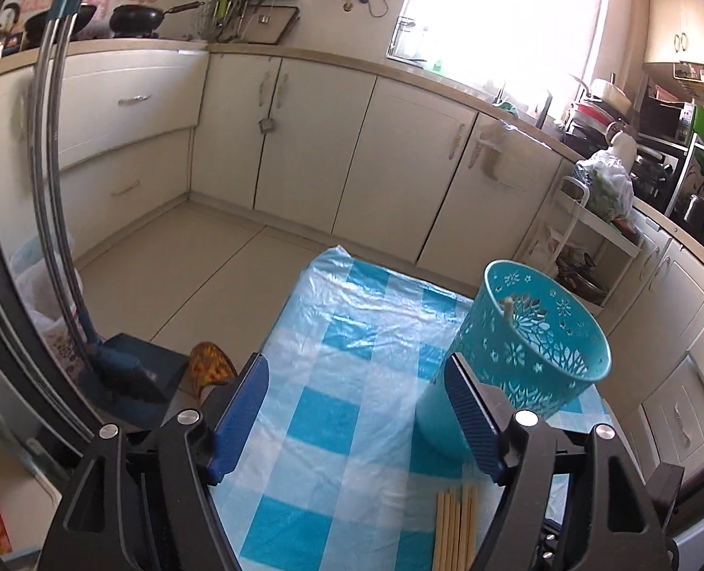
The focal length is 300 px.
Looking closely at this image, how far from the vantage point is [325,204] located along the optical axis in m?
1.168

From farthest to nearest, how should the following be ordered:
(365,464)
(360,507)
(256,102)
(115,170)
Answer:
(256,102) → (115,170) → (365,464) → (360,507)

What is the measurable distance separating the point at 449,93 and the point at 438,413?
3.285ft

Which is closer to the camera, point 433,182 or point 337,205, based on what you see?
point 433,182

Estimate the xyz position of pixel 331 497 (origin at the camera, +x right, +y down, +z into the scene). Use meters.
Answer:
(-0.016, 0.165, 0.190)

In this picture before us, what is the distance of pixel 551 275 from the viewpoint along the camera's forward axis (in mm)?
871

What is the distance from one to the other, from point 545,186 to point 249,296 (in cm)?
113.6

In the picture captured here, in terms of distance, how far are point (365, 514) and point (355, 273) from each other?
308 millimetres

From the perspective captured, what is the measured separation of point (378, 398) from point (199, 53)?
1298 millimetres

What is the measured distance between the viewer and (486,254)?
112.0 cm

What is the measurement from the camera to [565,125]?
3.714 ft

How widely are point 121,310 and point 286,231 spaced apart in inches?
30.31

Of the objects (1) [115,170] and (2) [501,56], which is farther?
(2) [501,56]

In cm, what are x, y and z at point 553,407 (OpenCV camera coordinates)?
(13.8, 8.5, 15.9)

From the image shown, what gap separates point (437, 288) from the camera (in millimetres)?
445

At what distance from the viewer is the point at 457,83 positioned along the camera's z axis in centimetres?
122.1

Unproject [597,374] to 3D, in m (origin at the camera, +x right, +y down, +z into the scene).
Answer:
(0.176, 0.065, 0.153)

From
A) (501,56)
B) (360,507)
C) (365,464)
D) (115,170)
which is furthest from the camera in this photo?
(501,56)

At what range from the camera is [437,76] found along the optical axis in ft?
4.005

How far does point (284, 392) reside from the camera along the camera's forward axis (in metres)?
0.256

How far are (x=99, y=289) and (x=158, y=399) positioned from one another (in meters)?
0.610

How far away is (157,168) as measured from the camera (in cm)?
96.1
